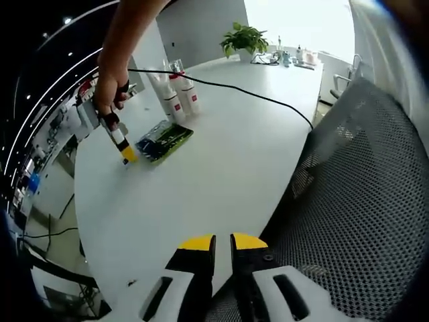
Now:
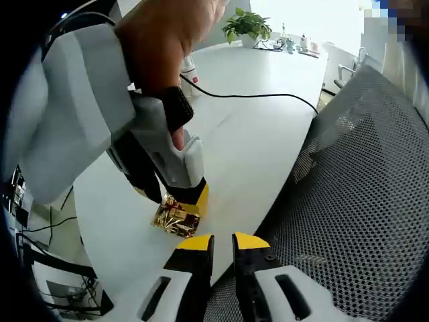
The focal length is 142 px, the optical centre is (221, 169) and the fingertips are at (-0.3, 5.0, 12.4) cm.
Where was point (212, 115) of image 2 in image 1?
[211, 133]
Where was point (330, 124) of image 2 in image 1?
[325, 138]
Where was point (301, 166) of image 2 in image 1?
[299, 181]
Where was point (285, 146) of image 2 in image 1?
[283, 158]
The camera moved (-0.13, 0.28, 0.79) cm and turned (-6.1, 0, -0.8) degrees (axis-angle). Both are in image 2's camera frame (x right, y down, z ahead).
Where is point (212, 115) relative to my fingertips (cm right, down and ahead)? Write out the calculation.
Match in image 1: (211, 133)
Lens distortion: small
With the camera's turn undone = (211, 133) rotated by (6.1, 0, 0.8) degrees = (211, 116)
Parallax in x = 211 − 212 = -1 px, too small to triangulate
Depth ≈ 28.2 cm
Right of the camera ≈ -1.9 cm
Down from the camera ≈ -11.4 cm
Offset = (right, down, depth) − fingertips = (-1.9, -11.4, 28.2) − (-0.3, 5.0, 12.4) = (-1.6, -16.4, 15.8) cm
Between the fingers? no
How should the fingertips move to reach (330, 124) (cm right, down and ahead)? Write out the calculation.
Match in image 1: (325, 138)
Lens distortion: too large to triangulate
Depth ≈ 17.4 cm
Right of the camera ≈ 18.2 cm
Down from the camera ≈ -7.4 cm
Offset = (right, down, depth) − fingertips = (18.2, -7.4, 17.4) − (-0.3, 5.0, 12.4) = (18.5, -12.4, 5.0) cm
Between the fingers? no
